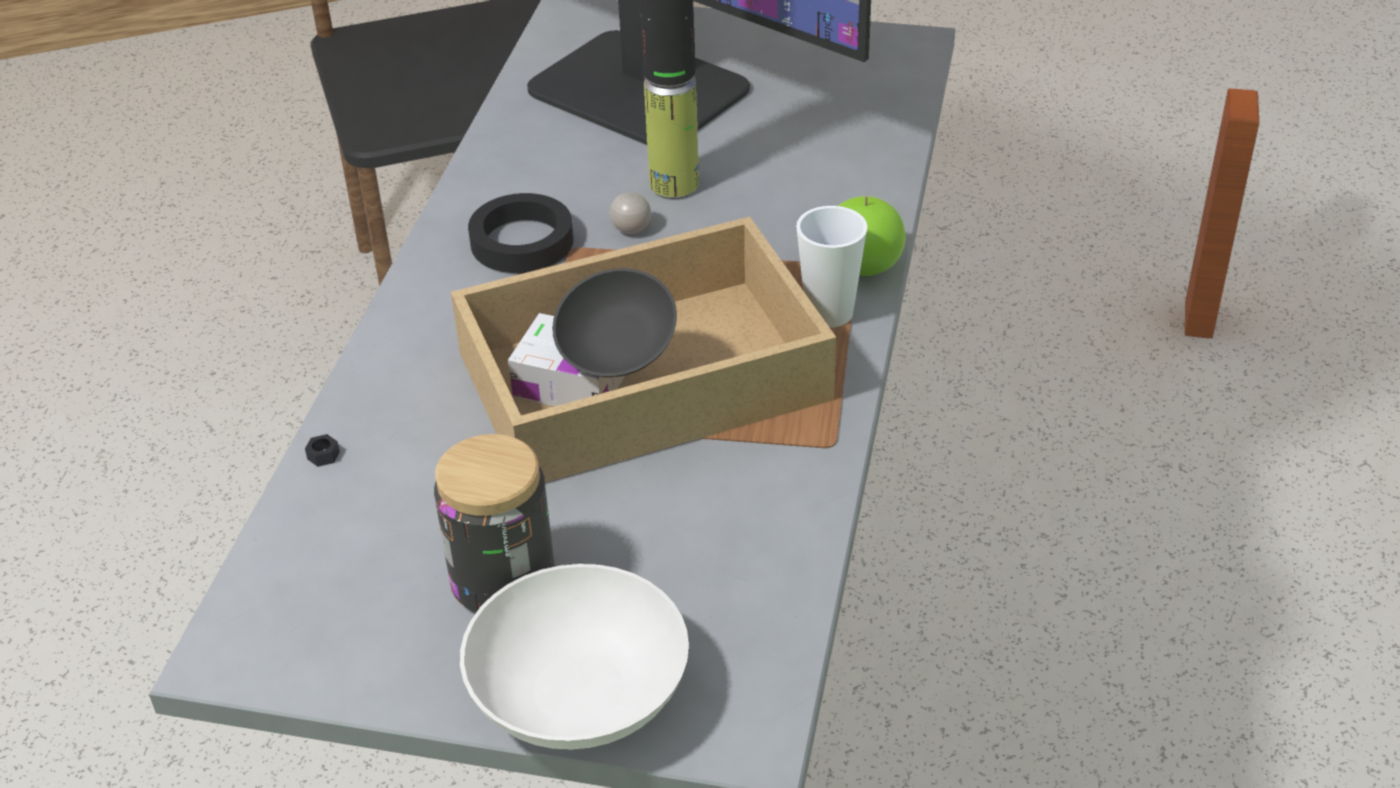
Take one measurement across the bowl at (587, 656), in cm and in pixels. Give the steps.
Physical span ≈ 17.3 cm
Edge pixels: (460, 656), (686, 656)
Span in pixels = 686 - 460 = 226 px
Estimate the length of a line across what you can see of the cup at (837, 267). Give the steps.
Physical span ≈ 5.5 cm
Edge pixels: (801, 267), (860, 267)
Span in pixels = 860 - 801 = 59 px
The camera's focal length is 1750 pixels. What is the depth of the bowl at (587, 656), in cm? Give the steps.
Depth = focal length × physical span / span in pixels = 1750 × 17.3 / 226 = 134.0 cm
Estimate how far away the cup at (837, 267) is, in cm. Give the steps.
Depth = focal length × physical span / span in pixels = 1750 × 5.5 / 59 = 163.1 cm
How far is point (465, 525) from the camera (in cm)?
134.8
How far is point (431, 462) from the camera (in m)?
1.560
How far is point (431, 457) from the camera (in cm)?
156.5
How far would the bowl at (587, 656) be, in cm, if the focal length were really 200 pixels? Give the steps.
Depth = focal length × physical span / span in pixels = 200 × 17.3 / 226 = 15.3 cm
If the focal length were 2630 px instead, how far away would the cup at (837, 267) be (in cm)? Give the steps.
Depth = focal length × physical span / span in pixels = 2630 × 5.5 / 59 = 245.2 cm
